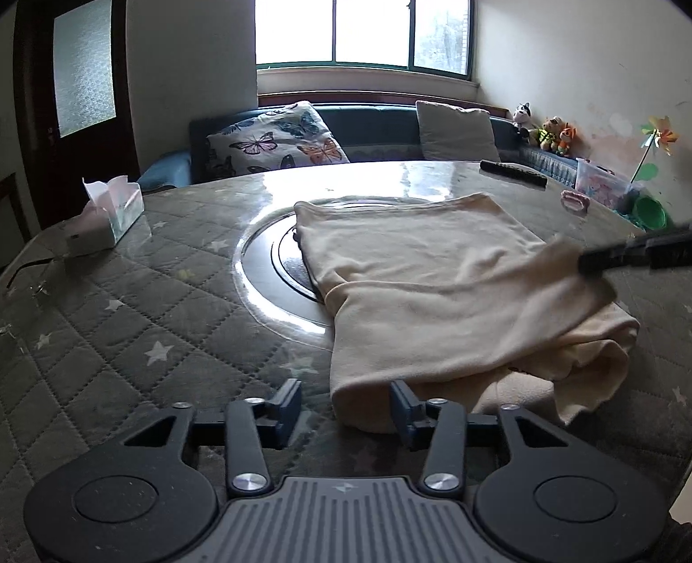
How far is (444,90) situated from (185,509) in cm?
329.4

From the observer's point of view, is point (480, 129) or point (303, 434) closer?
point (303, 434)

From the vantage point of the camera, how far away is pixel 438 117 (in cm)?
190.8

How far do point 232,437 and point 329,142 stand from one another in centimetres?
174.2

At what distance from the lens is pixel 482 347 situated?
0.644ft

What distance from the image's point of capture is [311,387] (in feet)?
0.641

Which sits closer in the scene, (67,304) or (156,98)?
(67,304)

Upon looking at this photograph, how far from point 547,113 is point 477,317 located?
2.708m

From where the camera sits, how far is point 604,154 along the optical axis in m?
1.622

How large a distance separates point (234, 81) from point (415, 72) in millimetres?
1678

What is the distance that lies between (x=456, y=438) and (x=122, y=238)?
46.7 cm

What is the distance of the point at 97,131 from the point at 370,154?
1.850 metres

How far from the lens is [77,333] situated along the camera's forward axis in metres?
0.223

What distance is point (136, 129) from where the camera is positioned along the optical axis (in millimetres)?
1546

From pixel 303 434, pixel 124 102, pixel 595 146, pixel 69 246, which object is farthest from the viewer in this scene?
pixel 595 146

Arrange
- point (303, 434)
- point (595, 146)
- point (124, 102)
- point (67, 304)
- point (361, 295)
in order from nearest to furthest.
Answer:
point (303, 434)
point (361, 295)
point (67, 304)
point (124, 102)
point (595, 146)

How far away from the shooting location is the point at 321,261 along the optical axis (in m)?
0.312

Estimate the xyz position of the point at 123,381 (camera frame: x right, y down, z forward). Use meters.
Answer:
(-0.158, 0.068, 0.187)

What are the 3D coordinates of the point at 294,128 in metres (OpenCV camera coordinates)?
(-0.267, -0.799, 1.576)

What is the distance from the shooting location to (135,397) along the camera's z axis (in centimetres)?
17.7

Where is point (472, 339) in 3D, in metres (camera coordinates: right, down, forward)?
(0.083, 0.037, 0.203)

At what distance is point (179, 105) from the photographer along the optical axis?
1.575 metres

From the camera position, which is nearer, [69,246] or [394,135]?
[69,246]
